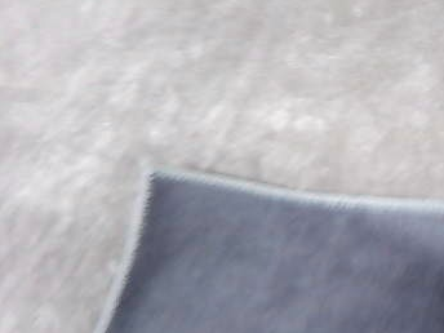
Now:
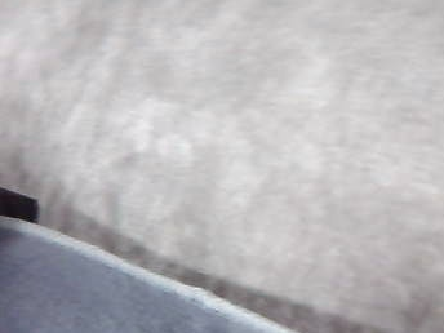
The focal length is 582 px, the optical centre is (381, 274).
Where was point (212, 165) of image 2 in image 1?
[342, 131]
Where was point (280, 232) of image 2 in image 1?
[400, 161]
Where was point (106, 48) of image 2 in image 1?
[243, 69]
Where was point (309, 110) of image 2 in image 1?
[417, 93]
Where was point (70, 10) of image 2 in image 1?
[205, 48]
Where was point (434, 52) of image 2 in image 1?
out of view
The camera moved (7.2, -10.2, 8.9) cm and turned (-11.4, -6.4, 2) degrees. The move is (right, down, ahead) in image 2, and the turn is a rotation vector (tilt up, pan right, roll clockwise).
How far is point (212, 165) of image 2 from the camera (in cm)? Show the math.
In image 1: (342, 131)
Lens distortion: small
With the camera's turn undone = (342, 131) rotated by (11.4, 6.4, -2) degrees = (399, 1)
Shift in x = 399 − 212 = 187 px
Pixels from centre = 399 − 381 = 18 px
Depth = (focal length × move right − pixels from centre × move ahead) / shift = (582 × 7.2 − 18 × 8.9) / 187 = (4190.4 − 160.2) / 187 = 4030.2 / 187 = 21.6 cm
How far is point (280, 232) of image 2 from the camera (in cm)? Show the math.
In image 1: (400, 161)
Lens distortion: small
With the camera's turn undone = (400, 161) rotated by (11.4, 6.4, -2) degrees = (463, 30)
Shift in y = 30 − 232 = -202 px
Pixels from centre = 30 − 274 = -244 px
Depth = (focal length × move down − pixels from centre × move ahead) / shift = (582 × (-10.2) − (-244) × 8.9) / (-202) = (-5936.4 − (-2171.6)) / (-202) = -3764.8 / (-202) = 18.6 cm
